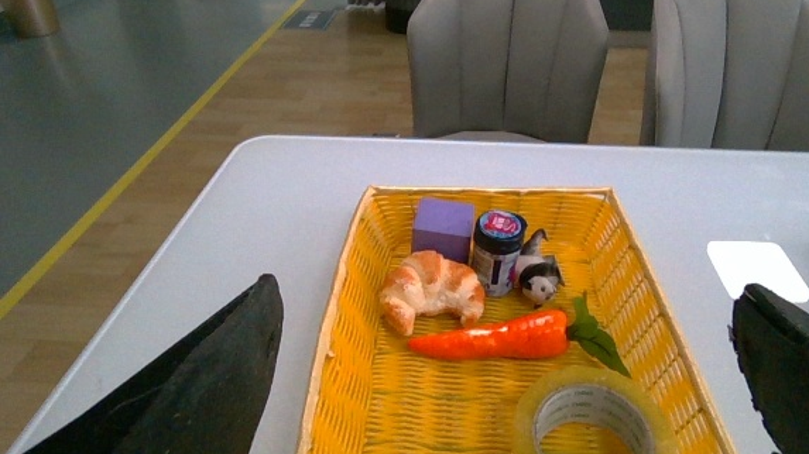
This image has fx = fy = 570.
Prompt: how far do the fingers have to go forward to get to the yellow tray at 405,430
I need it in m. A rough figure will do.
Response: Approx. 0.20 meters.

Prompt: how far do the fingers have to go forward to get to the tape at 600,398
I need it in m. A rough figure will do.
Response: Approx. 0.20 meters.

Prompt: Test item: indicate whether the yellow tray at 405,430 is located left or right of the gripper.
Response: Left, as far as I can tell.

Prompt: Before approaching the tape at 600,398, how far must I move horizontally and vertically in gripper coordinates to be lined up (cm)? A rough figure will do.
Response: Go 10 centimeters right and 28 centimeters down.

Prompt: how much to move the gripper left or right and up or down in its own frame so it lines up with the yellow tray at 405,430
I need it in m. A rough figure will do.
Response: Go 0.04 meters left and 0.31 meters down.

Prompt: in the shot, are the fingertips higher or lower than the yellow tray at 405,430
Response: In the shot, the fingertips appear higher than the yellow tray at 405,430.

